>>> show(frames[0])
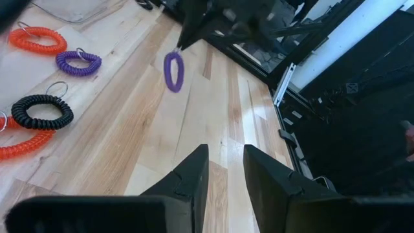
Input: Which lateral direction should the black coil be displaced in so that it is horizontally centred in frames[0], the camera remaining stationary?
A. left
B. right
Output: B. right
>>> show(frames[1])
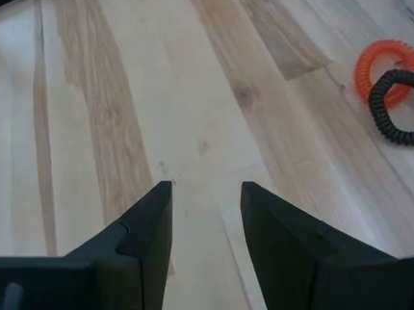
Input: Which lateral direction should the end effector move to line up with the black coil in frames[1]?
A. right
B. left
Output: A. right
